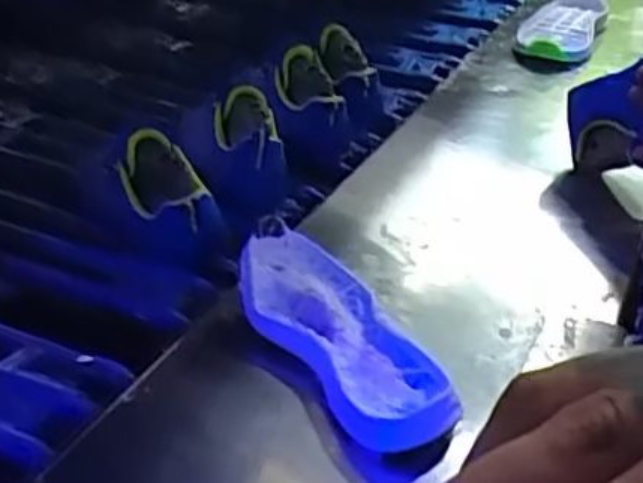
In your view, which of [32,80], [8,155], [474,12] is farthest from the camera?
[474,12]

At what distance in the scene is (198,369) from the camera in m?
0.49

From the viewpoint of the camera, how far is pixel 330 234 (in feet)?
2.17

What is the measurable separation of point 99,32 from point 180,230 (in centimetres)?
57.5

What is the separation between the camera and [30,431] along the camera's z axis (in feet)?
1.59

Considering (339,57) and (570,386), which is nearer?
(570,386)

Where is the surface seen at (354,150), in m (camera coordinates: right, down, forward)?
(0.032, -0.089, 0.824)

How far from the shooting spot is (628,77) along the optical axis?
2.199ft

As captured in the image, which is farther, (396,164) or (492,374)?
(396,164)

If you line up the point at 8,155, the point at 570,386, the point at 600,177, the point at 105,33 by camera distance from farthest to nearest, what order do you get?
the point at 105,33 > the point at 8,155 > the point at 600,177 > the point at 570,386

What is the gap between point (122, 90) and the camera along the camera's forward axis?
94.5cm

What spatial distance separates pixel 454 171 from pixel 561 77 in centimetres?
19.3

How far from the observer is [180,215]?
0.60m

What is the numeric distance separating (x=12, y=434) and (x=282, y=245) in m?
0.20

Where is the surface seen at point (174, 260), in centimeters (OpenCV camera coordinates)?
(-10.7, 1.4, 61.4)

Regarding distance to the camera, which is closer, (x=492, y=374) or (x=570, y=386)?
(x=570, y=386)

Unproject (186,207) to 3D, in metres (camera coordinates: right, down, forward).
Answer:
(-0.095, -0.024, 0.595)

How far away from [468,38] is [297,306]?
73.4cm

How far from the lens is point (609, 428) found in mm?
149

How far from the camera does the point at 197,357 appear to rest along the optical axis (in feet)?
1.64

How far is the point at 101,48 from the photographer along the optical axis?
42.16 inches

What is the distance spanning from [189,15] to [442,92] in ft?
1.56

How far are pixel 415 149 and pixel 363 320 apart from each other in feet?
1.10
